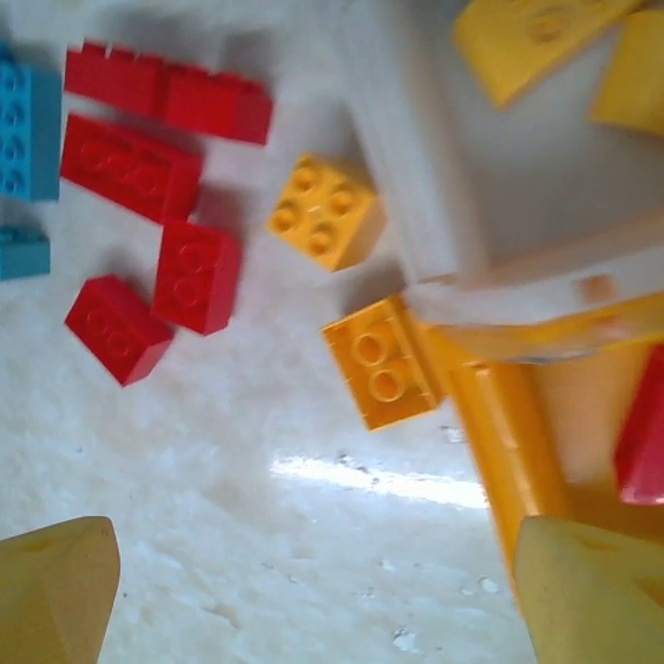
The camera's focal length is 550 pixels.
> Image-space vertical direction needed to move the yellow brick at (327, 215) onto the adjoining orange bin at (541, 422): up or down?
down
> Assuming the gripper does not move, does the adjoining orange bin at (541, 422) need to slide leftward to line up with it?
yes
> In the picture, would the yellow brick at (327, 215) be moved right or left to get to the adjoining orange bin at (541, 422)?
right
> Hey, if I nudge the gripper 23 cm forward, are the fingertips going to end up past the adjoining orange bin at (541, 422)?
yes
